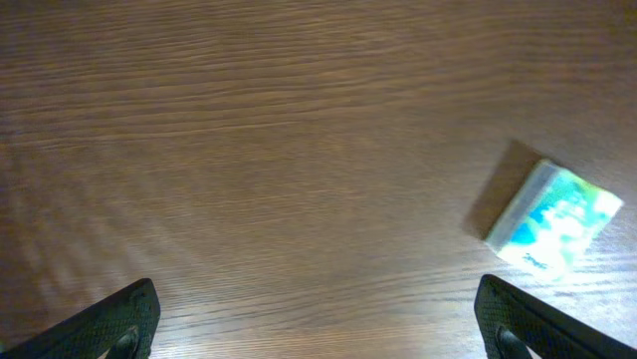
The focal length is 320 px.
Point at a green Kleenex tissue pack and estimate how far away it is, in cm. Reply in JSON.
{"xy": [560, 209], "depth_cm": 21.7}
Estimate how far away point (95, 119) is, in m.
0.228
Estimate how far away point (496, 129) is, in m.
0.230
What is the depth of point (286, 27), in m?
0.214
